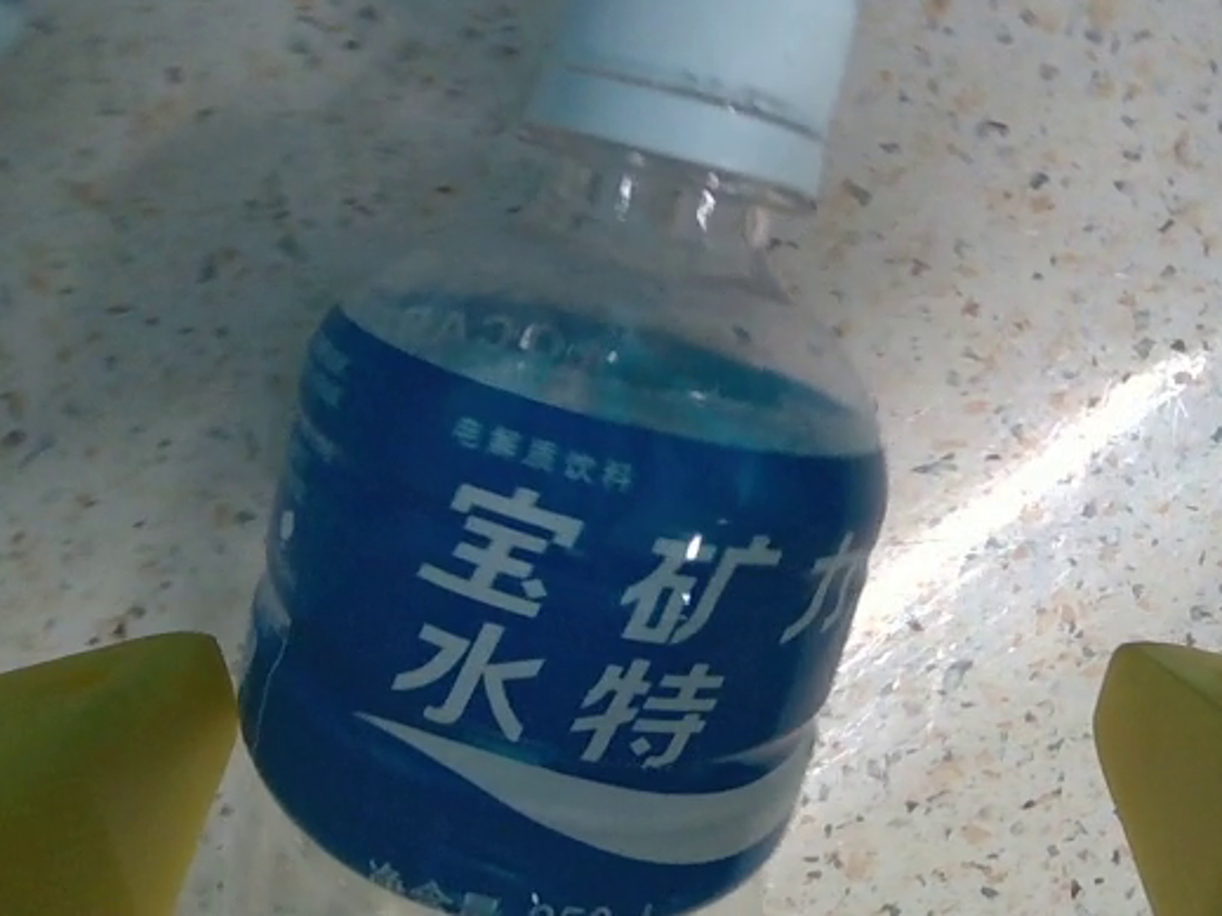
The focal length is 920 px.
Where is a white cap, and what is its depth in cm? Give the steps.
Position in the image: (693, 45)
Opposite edges: (562, 13), (839, 87)
Size in pixels = sqrt((839 - 562)^2 + (87 - 13)^2) = 287 px
Real size: about 2.8 cm
Depth = focal length * real size / size in pixels = 920 * 2.8 / 287 = 9.0 cm
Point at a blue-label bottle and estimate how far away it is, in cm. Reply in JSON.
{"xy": [568, 658], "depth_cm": 7.4}
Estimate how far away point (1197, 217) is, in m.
0.14
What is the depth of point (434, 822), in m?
0.08
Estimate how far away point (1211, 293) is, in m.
0.14
